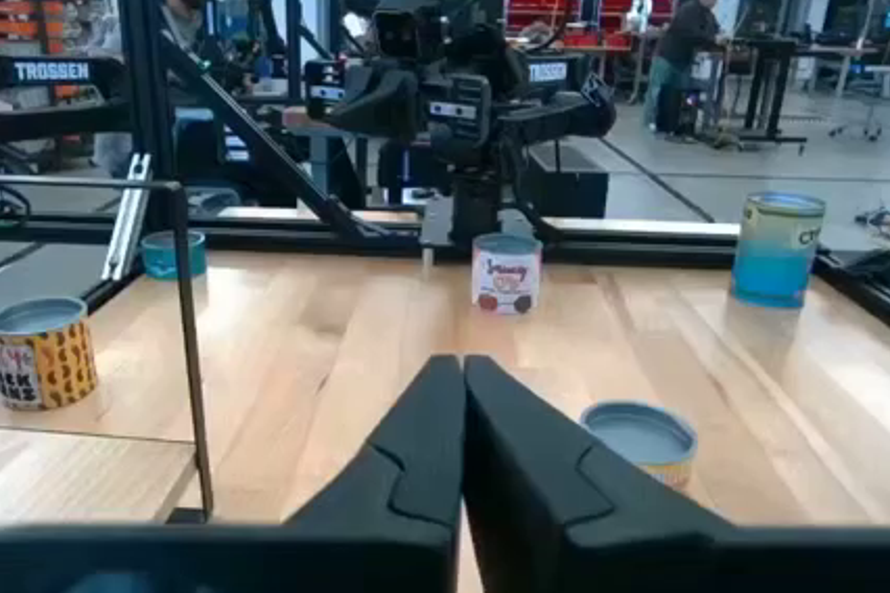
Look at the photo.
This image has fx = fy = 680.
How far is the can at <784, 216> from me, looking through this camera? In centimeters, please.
Depth: 61.1 cm.

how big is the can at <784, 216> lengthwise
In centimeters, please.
Around 10.5 cm long.

